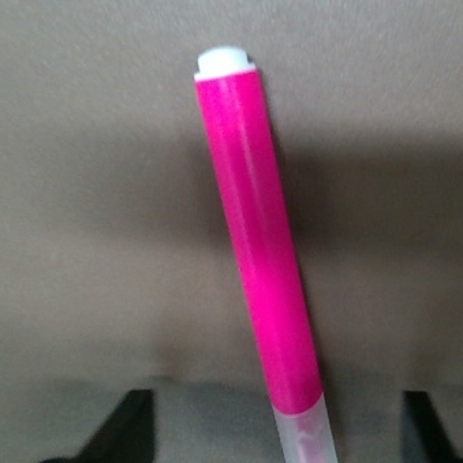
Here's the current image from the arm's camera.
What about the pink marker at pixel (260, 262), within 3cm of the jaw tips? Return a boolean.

False

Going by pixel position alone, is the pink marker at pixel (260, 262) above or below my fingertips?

Above

